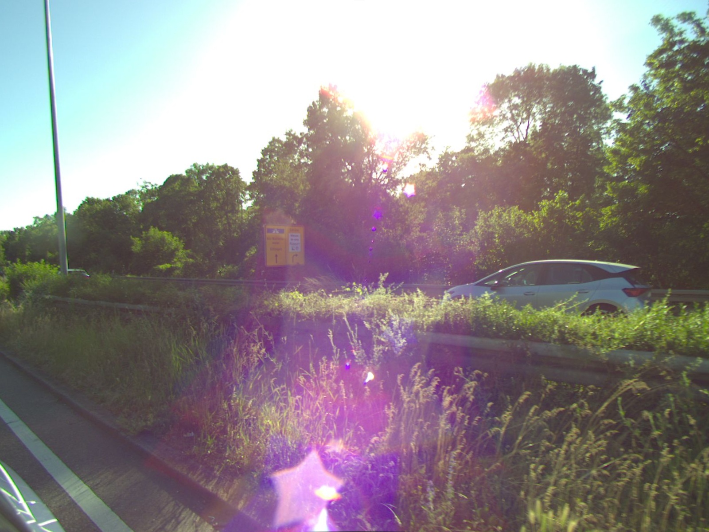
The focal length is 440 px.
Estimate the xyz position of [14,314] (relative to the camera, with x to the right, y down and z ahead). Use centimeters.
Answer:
(-779, 109, 1029)

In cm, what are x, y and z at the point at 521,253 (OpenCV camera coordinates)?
(705, -50, 1854)

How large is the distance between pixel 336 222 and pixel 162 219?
50.7m

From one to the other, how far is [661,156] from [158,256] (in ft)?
149

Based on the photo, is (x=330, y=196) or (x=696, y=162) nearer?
(x=696, y=162)

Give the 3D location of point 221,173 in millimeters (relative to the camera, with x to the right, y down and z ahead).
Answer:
(-22397, -15223, 75164)

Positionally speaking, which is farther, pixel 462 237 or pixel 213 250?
pixel 213 250

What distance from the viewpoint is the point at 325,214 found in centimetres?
3086

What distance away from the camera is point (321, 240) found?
26.4 m

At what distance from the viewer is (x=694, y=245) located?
587 inches

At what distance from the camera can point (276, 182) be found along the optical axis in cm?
4833

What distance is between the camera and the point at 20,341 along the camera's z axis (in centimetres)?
855

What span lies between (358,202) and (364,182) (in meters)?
5.28

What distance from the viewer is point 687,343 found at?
2.96 metres

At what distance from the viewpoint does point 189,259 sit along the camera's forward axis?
4863cm

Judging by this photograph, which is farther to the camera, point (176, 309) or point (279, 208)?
point (279, 208)

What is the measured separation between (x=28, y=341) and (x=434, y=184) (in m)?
47.8

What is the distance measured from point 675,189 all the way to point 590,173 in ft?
91.1

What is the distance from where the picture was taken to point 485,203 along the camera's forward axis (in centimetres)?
3897

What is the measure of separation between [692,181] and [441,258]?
38.8ft

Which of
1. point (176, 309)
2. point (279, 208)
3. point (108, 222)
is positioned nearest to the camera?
point (176, 309)

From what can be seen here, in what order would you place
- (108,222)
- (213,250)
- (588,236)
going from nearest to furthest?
1. (588,236)
2. (213,250)
3. (108,222)

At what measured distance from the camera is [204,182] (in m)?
72.6
